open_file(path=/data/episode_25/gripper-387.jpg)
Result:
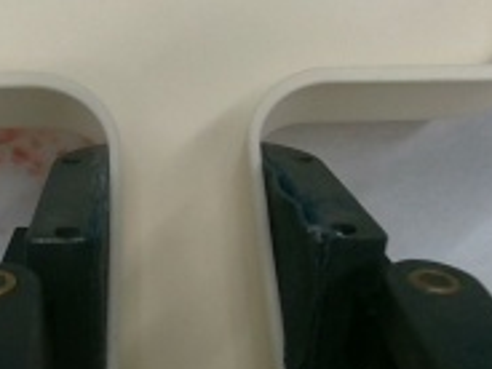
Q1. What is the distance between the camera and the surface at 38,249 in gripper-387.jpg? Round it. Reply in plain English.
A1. Roughly 6 cm from the viewpoint.

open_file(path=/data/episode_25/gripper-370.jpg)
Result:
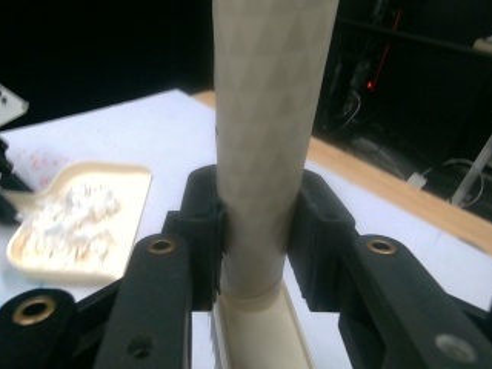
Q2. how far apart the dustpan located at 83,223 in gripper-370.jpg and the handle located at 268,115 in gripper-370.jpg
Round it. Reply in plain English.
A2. Roughly 31 cm in a straight line.

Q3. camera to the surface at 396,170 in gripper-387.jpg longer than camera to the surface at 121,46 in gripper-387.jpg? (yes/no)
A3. yes

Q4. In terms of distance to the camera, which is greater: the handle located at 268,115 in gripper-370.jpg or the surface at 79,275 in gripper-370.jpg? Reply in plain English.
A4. Probably the surface at 79,275 in gripper-370.jpg.

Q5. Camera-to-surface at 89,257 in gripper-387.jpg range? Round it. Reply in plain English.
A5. Around 6 cm.

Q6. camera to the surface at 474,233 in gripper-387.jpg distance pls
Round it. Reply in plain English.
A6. 15 cm.

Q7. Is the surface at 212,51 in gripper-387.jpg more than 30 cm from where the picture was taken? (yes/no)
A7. no

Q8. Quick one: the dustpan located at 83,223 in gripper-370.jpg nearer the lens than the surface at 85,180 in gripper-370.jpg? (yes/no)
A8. yes

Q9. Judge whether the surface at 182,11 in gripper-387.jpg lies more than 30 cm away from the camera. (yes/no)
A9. no

